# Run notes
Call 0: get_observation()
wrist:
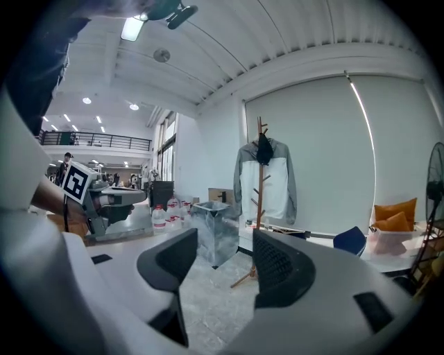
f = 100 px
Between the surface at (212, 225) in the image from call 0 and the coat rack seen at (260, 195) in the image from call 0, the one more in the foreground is the coat rack seen at (260, 195) in the image from call 0.
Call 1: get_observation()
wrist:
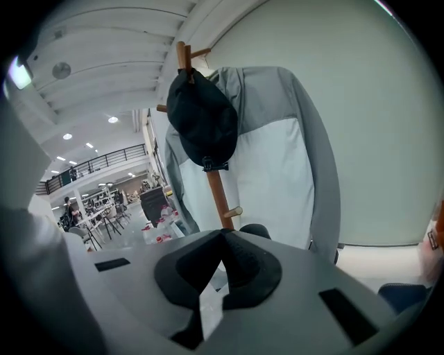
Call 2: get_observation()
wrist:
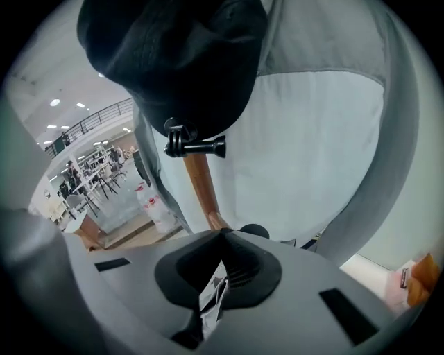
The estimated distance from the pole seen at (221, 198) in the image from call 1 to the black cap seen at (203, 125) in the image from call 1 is 17 centimeters.
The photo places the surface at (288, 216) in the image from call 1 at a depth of 21 centimeters.
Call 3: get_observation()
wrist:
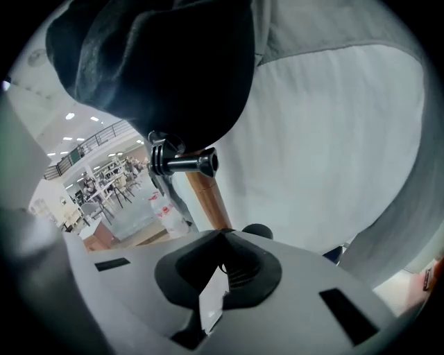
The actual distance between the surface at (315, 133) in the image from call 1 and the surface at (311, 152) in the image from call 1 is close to 4 centimeters.
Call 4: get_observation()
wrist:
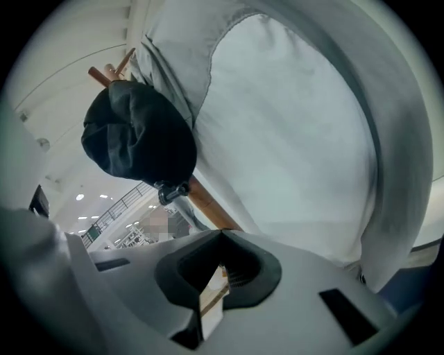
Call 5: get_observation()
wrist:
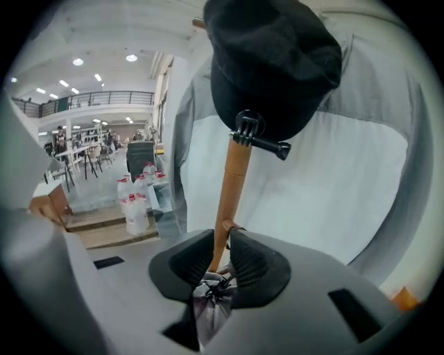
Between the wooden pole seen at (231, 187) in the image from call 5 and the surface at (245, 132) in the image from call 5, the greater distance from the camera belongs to the wooden pole seen at (231, 187) in the image from call 5.
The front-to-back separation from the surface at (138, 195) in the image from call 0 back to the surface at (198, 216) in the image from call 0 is 109 centimeters.
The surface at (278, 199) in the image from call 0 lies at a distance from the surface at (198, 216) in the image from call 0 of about 98 centimeters.
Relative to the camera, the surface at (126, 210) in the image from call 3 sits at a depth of 211 centimeters.
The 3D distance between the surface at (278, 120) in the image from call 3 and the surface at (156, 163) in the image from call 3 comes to 11 centimeters.
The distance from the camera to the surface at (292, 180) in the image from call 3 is 9 centimeters.
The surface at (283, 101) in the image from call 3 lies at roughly 7 centimeters from the camera.
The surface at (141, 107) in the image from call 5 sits 420 centimeters from the camera.
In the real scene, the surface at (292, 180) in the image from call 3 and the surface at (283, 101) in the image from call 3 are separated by 7 centimeters, point to point.
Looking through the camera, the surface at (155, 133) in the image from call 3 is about 9 centimeters away.
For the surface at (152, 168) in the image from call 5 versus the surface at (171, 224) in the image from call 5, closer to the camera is the surface at (171, 224) in the image from call 5.
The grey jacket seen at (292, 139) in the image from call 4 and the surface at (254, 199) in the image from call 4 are 10 centimeters apart.
